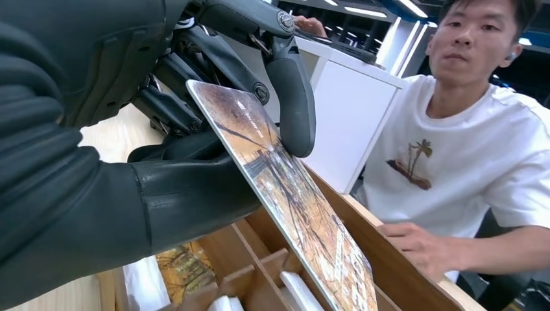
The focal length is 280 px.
Operator: What depth does the camera see the similar printed card @ (185, 271) at? Answer in centimetres. Reply in plain English.
Robot: Around 22.2 cm.
Operator: Estimate depth: the point at (419, 285). Answer in centimetres. Reply in plain English.
Robot: I'd say 17.0 cm.
Operator: Tell me whether the point at (185, 284) is closer to the camera than the point at (408, 266). (Y/N)
Robot: N.
